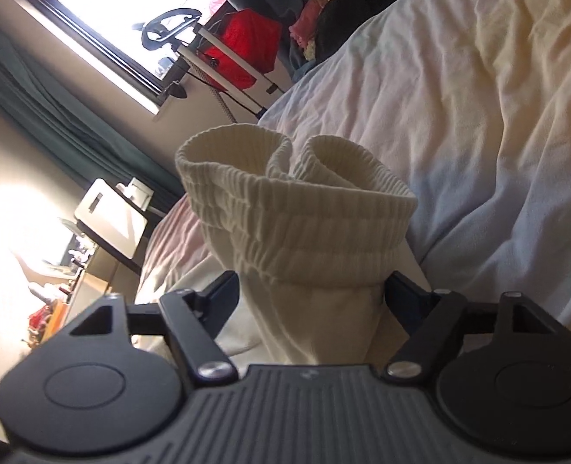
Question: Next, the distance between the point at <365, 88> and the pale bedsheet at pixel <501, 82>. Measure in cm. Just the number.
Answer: 19.5

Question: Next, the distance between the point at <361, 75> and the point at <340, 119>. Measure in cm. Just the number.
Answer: 8.5

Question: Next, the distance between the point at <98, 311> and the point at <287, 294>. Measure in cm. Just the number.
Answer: 6.9

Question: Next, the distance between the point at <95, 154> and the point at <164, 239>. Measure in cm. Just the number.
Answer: 149.3

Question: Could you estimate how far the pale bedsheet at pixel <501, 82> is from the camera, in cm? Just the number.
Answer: 21.5

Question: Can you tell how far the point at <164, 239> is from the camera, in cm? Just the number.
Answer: 67.3

